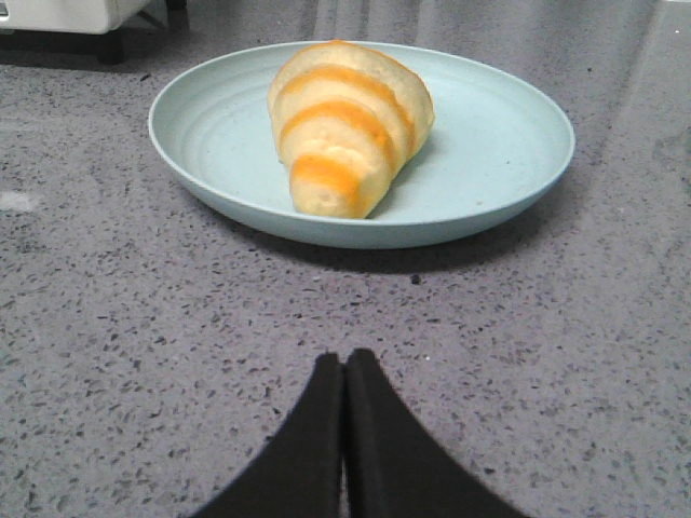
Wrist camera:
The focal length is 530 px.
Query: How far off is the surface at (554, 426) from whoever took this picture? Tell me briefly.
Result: 155 mm, roughly.
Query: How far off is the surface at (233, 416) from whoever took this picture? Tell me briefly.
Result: 152 mm, roughly.
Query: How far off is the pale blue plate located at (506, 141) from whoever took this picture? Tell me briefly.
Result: 285 mm, roughly.
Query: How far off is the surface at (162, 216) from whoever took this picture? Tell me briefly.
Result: 227 mm, roughly.
